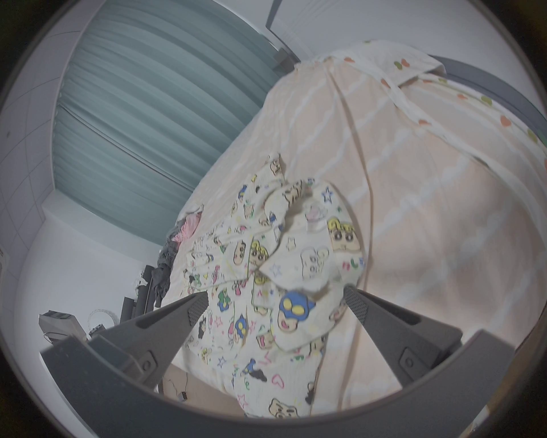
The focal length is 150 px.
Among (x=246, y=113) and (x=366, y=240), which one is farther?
(x=246, y=113)

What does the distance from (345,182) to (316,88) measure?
0.751 feet

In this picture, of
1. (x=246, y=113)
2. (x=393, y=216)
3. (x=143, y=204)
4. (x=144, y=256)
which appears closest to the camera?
(x=393, y=216)

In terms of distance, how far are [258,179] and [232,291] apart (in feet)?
0.82

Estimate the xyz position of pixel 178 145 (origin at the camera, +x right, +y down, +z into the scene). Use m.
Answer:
(-1.000, -0.773, 1.283)

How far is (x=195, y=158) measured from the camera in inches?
56.53

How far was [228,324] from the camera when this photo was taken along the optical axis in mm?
239

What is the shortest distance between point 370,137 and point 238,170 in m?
0.52

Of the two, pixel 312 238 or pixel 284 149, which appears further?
pixel 284 149

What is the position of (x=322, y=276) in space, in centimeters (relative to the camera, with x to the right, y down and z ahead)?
(5.5, 6.3, 15.3)

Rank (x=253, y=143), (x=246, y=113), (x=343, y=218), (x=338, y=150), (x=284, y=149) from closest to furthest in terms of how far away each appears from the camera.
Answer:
(x=343, y=218), (x=338, y=150), (x=284, y=149), (x=253, y=143), (x=246, y=113)

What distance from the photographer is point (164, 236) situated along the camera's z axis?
2173 millimetres

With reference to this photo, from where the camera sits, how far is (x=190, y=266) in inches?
19.81

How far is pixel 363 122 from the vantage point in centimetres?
18.0

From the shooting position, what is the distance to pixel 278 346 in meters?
0.14

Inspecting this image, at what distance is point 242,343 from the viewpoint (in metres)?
0.19

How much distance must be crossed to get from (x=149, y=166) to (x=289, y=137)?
183.3 cm

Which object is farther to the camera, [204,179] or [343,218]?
[204,179]

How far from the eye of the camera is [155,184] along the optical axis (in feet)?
4.95

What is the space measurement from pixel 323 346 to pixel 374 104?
0.34 meters

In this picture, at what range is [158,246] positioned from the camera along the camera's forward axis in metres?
2.28

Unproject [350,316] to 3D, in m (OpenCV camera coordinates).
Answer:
(0.081, 0.101, 0.125)

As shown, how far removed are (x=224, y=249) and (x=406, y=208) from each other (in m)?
0.36
